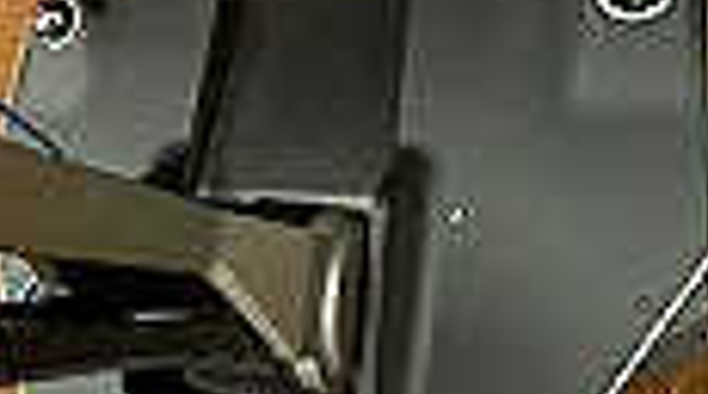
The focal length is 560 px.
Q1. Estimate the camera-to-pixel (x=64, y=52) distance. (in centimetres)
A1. Roughly 58.4 cm

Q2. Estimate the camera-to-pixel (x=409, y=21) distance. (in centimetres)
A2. Roughly 45.8 cm

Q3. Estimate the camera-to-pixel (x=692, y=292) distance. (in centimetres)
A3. Roughly 35.6 cm

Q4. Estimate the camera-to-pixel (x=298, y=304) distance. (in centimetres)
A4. Roughly 35.1 cm

